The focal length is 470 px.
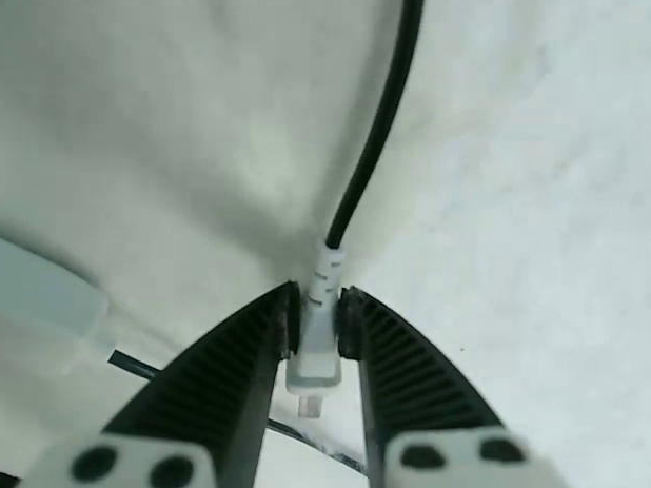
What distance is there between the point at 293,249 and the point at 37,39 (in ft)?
0.232

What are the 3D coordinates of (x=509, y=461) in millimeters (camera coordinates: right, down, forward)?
(28, 34, 73)

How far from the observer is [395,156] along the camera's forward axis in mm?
105

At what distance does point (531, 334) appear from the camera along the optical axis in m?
0.137

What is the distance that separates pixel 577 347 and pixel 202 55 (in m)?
0.127

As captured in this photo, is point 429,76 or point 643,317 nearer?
point 429,76

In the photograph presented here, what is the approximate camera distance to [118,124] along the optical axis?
106mm

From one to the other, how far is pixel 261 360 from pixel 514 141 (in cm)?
7.2

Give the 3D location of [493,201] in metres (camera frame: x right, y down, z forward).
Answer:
(0.039, -0.010, 0.110)

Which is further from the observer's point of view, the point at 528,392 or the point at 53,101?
the point at 528,392

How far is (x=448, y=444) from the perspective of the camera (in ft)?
0.252

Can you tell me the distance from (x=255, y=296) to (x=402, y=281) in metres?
0.043

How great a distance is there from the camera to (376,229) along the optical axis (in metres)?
0.118

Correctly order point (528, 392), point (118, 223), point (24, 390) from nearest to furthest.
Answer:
1. point (118, 223)
2. point (528, 392)
3. point (24, 390)

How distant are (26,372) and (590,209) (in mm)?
188

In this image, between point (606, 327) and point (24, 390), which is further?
point (24, 390)

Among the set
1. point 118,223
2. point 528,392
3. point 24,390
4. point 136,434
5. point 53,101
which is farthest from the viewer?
point 24,390

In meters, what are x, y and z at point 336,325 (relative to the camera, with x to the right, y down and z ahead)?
(0.003, 0.022, 0.127)

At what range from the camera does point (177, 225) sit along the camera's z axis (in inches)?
4.85

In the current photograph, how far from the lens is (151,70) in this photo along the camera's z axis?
3.84 inches

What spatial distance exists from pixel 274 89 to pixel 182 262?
58mm

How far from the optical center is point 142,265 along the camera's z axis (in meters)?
0.134

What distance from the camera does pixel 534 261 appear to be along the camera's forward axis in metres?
0.120
